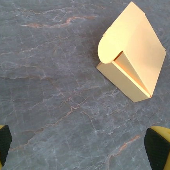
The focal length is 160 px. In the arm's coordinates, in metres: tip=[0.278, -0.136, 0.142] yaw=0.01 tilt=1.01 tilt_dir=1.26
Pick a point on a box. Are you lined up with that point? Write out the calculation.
Box: pixel (133, 56)
Going straight down, the gripper lands at: (33, 145)
Gap right in the picture ≈ 0.135 m
Gap up in the picture ≈ 0.136 m
Picture right, in the arm's axes = (cos(yaw), sin(yaw)) = (cos(0.01), sin(0.01)) = (1.000, 0.010)
Picture up, in the arm's axes = (-sin(yaw), cos(yaw)) = (-0.010, 1.000)
Move = gap right × picture right + gap up × picture up = 0.135 × (1.000, 0.010) + 0.136 × (-0.010, 1.000) = (0.134, 0.137) m
New position = tip + move = (0.278, -0.136) + (0.134, 0.137) = (0.412, 0.001) m
Length of the move = √(0.134² + 0.137²) = 0.192 m
Lined up (within 0.02 m)? 0.192 ≥ 0.02, so no
